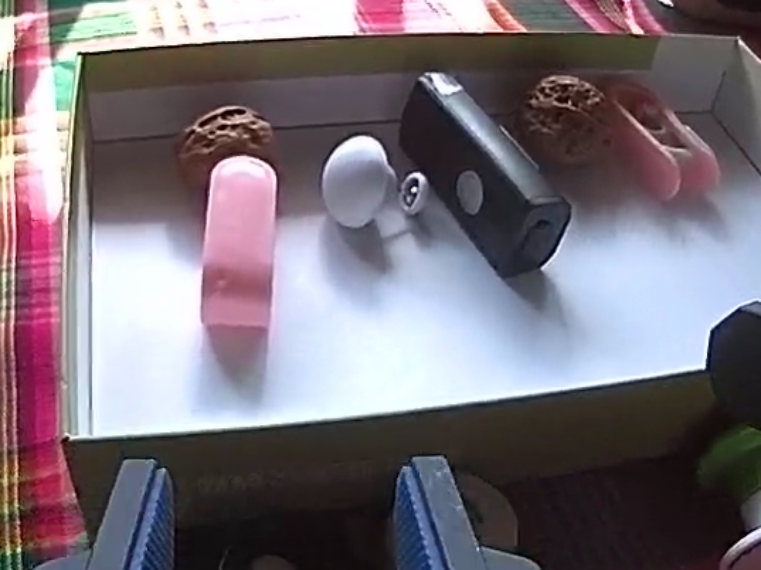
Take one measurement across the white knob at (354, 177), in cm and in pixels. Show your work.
Real size ≈ 2.4 cm
Edges: (341, 142), (372, 222)
Size in the image = √((372 − 341)² + (222 − 142)²) = 86 px
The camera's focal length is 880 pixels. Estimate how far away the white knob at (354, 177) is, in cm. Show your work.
Distance = focal length × real size ÷ size in the image = 880 × 2.4 ÷ 86 = 24.6 cm
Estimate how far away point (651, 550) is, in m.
0.18
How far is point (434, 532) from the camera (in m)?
0.10
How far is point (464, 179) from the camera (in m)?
0.25
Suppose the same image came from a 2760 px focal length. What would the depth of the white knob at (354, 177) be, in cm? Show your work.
Distance = focal length × real size ÷ size in the image = 2760 × 2.4 ÷ 86 = 77.0 cm
